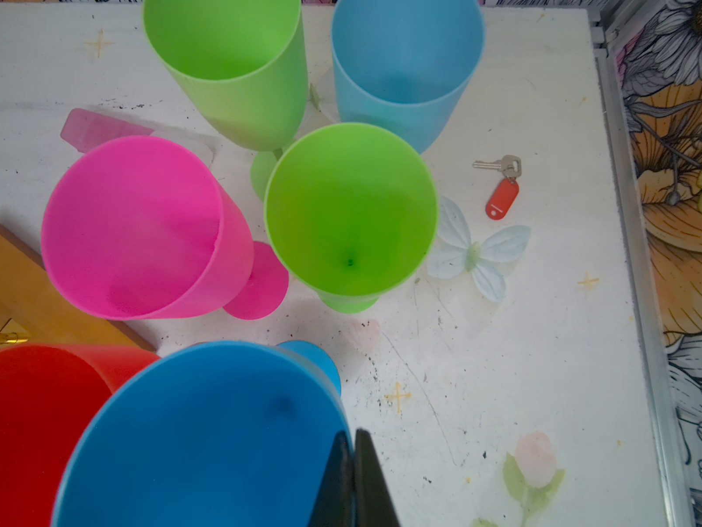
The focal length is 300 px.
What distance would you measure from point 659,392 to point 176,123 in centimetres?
59.7

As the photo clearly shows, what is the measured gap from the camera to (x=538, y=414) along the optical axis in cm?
28.2

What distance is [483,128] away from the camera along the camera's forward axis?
33.5 centimetres

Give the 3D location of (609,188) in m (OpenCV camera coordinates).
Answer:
(0.284, -0.077, 0.326)

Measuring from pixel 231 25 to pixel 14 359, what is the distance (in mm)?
207

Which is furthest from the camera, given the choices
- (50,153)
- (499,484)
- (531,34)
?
(531,34)

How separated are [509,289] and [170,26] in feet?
1.088

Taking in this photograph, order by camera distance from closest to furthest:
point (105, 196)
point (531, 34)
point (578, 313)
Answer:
point (105, 196) → point (578, 313) → point (531, 34)

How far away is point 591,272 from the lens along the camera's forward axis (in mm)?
308

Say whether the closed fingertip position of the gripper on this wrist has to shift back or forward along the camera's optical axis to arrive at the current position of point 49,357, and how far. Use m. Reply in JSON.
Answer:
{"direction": "forward", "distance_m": 0.045}

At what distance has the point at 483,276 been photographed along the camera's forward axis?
0.305 meters

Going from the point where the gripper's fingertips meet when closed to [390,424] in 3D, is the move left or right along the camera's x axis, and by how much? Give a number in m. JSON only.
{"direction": "right", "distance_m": 0.036}

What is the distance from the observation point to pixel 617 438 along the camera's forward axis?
0.280 metres

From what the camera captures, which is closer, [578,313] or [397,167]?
[397,167]

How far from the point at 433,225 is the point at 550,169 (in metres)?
0.272

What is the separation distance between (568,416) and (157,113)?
0.518 metres

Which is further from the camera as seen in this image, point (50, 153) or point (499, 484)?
point (50, 153)

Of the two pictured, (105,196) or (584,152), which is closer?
(105,196)

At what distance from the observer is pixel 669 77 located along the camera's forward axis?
35.3cm

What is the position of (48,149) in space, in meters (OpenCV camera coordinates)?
(-0.324, -0.114, 0.323)

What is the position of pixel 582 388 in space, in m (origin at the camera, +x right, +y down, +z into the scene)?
(0.230, 0.116, 0.287)

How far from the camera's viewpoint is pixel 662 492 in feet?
0.893

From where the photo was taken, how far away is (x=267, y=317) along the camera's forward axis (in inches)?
11.55

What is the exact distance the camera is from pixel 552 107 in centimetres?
34.2

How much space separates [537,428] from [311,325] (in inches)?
9.43

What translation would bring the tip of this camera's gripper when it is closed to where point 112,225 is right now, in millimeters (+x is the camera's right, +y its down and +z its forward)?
(-132, -74, 70)

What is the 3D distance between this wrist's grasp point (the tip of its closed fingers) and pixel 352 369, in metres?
0.198
